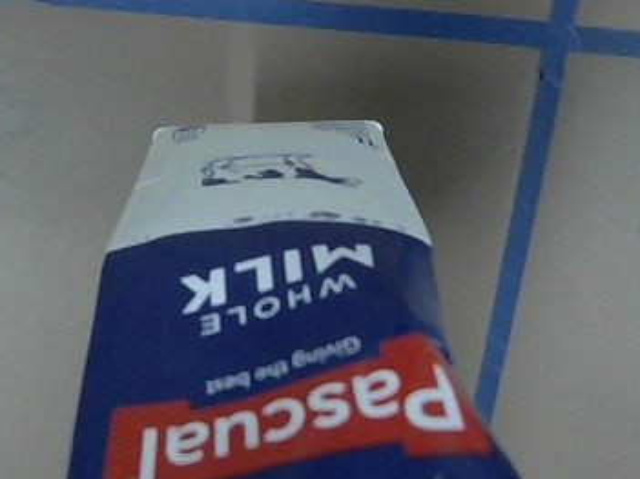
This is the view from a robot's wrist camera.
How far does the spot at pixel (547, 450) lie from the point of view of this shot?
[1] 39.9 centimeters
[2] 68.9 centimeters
1
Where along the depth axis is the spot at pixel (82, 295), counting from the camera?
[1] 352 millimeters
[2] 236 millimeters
1
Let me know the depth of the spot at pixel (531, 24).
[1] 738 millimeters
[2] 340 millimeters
2
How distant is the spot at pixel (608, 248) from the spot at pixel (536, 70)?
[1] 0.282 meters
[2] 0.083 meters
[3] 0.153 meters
2
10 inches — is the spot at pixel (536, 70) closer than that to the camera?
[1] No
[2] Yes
1
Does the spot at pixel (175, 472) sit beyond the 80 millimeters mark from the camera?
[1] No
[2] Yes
2
